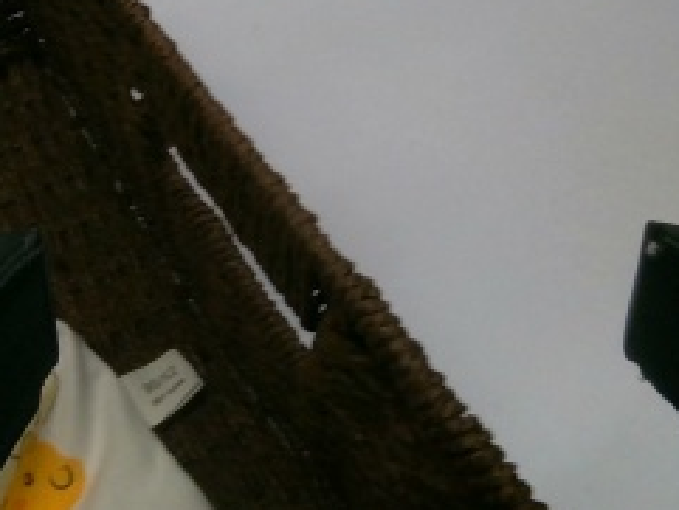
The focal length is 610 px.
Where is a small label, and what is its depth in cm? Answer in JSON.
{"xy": [162, 387], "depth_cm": 21.2}
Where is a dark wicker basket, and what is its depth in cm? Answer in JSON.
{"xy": [331, 446], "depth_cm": 17.0}
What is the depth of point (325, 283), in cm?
12.1
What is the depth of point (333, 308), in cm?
12.2
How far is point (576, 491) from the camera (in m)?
0.214
